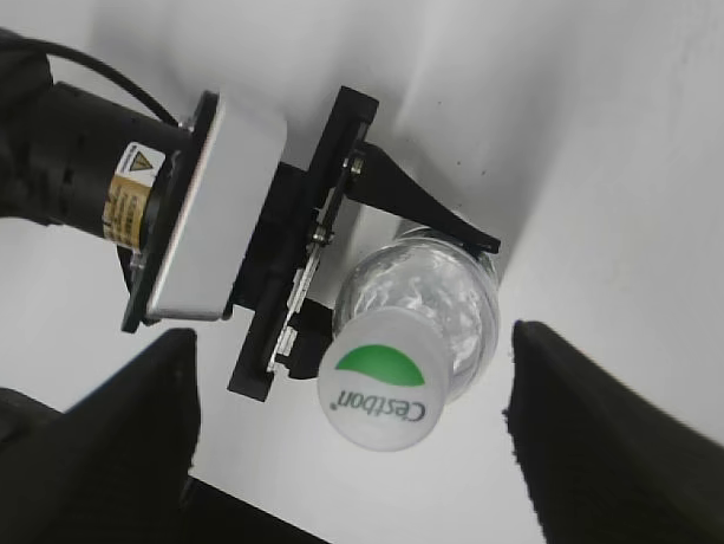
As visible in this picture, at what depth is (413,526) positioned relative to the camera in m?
0.350

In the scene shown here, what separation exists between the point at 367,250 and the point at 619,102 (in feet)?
0.471

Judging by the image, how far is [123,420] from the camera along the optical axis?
0.087m

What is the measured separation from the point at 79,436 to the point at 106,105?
19.7 cm

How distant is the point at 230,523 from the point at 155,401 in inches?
13.25

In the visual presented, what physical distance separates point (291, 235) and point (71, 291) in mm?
211

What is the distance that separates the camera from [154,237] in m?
0.177

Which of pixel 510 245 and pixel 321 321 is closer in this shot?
pixel 321 321

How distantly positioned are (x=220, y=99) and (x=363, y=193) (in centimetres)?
8.5

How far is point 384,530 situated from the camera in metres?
0.355

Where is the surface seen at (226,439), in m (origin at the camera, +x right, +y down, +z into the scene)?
(-0.085, 0.104, 0.368)

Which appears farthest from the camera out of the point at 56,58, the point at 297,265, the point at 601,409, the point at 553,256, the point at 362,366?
the point at 56,58

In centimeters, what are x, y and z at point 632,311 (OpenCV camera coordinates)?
(13.5, 2.0, 29.2)

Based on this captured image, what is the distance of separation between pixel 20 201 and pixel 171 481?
181 millimetres

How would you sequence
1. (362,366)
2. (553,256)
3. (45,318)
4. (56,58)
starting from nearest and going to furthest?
(362,366) < (553,256) < (56,58) < (45,318)

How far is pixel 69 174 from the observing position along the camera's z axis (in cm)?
22.8

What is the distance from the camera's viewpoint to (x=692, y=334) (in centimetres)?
28.7

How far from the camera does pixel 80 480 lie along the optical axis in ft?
0.241

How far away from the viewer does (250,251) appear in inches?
9.02

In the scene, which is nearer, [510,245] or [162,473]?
[162,473]

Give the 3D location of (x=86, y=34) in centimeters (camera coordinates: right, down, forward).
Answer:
(-15.8, -13.6, 33.0)

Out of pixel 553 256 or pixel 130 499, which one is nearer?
pixel 130 499

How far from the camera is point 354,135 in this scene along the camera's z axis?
0.250m
